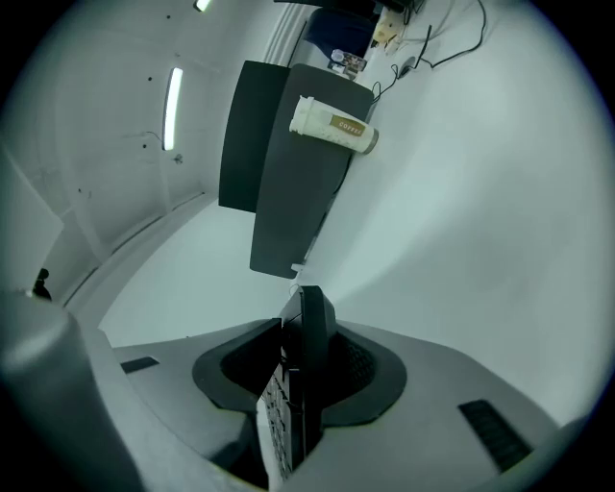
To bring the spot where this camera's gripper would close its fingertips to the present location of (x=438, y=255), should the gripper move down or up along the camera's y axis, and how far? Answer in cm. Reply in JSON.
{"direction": "up", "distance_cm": 4.4}

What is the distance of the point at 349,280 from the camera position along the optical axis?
0.28 m

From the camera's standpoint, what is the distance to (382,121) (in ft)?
0.84

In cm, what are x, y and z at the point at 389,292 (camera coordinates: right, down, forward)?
(11.0, 6.1, 16.9)

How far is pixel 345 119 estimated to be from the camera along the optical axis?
0.768ft

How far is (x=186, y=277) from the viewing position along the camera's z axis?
134.6cm

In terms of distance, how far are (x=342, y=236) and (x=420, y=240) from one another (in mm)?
221

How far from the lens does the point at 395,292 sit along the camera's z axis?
15.9 cm

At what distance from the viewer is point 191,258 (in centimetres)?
156.3

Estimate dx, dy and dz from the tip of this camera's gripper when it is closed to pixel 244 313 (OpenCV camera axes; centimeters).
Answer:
(-55.6, 58.0, 112.1)

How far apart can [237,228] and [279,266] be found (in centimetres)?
192.8

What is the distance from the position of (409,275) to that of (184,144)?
370.1 centimetres

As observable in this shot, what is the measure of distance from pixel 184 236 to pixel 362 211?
2482 millimetres

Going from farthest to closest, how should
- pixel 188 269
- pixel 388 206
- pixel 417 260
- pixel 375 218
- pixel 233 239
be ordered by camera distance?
pixel 233 239 > pixel 188 269 > pixel 375 218 > pixel 388 206 > pixel 417 260

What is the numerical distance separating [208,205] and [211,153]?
1.17 metres

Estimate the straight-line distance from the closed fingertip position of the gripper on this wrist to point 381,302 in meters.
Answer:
0.13

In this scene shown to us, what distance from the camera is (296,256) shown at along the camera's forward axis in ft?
2.11

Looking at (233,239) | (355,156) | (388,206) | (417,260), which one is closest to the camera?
(417,260)

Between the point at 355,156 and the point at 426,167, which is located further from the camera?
the point at 355,156

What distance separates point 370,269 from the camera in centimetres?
22.2

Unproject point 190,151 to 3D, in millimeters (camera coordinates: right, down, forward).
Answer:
(-2383, -1972, 2249)

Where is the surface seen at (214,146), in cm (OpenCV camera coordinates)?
(-194.4, -214.0, 247.9)

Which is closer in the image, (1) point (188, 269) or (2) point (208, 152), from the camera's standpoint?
(1) point (188, 269)

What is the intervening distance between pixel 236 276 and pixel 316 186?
1457 millimetres

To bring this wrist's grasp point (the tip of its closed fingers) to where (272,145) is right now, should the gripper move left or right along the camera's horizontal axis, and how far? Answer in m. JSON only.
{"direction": "left", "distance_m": 0.089}

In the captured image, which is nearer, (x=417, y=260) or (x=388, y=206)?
(x=417, y=260)

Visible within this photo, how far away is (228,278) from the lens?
1494 mm
